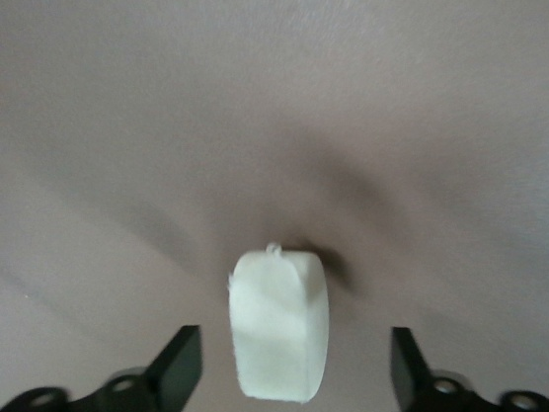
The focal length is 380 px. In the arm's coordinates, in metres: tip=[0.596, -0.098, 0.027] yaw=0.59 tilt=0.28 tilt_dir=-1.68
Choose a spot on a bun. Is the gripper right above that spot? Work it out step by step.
Bun: at (278, 323)
Spot straight below the gripper: (295, 354)
Offset right in the picture ≈ -0.003 m
Offset up in the picture ≈ 0.022 m
Picture right, in the arm's axes = (cos(yaw), sin(yaw)) = (cos(0.59), sin(0.59)) = (0.831, 0.556)
Picture up, in the arm's axes = (-sin(yaw), cos(yaw)) = (-0.556, 0.831)
Move = offset right × picture right + offset up × picture up = -0.003 × (0.831, 0.556) + 0.022 × (-0.556, 0.831) = (-0.015, 0.017) m
Target = tip + move = (0.596, -0.098) + (-0.015, 0.017) = (0.581, -0.081) m
Length of the move = √((-0.015)² + 0.017²) = 0.023 m
Lined up (within 0.02 m)? 0.023 ≥ 0.02, so no
